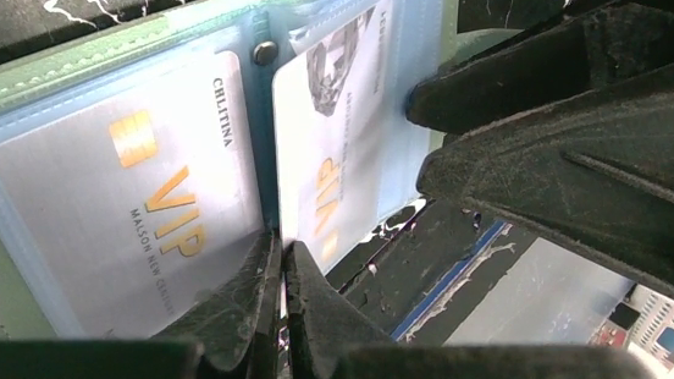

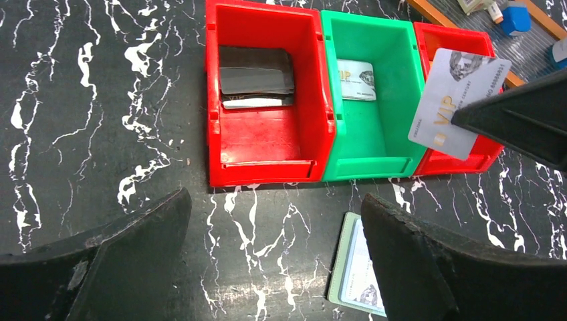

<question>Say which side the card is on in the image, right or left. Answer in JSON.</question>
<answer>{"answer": "right"}</answer>
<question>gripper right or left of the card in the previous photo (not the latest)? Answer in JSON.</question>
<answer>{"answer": "right"}</answer>
